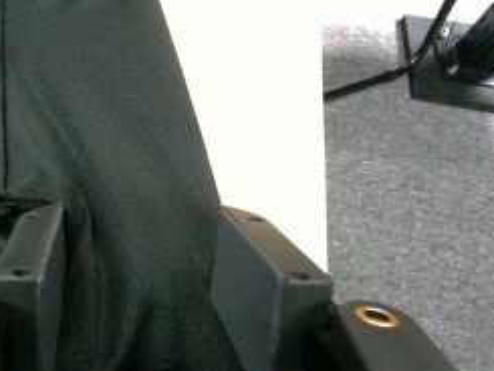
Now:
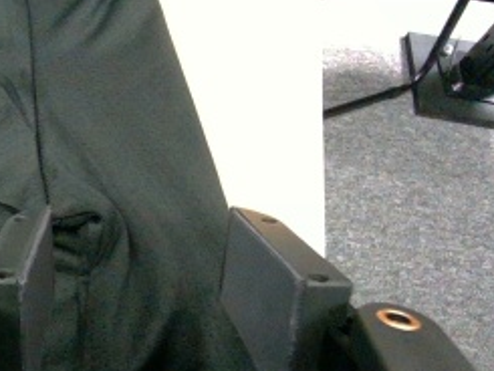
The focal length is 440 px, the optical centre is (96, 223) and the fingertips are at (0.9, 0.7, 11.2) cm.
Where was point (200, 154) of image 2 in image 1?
[186, 125]
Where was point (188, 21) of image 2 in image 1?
out of view
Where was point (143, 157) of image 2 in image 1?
[120, 127]
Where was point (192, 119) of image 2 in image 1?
[179, 87]
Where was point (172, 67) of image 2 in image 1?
[159, 30]
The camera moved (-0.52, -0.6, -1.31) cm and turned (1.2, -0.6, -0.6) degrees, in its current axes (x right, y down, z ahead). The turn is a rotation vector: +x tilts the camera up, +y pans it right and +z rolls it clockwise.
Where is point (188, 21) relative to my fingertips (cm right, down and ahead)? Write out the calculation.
Same point in image 1: out of view, so can't triangulate
Depth by eye ≈ 19.5 cm
Right of the camera = (x − centre x) × depth / focal length = (188 − 96) × 19.5 / 440 = 4.1 cm
Down from the camera = (y − centre y) × depth / focal length = (21 − 223) × 19.5 / 440 = -9.0 cm
Offset = (right, down, depth) − fingertips = (4.1, -9.0, 19.5) − (0.9, 0.7, 11.2) = (3.2, -9.7, 8.3) cm
Between the fingers? no
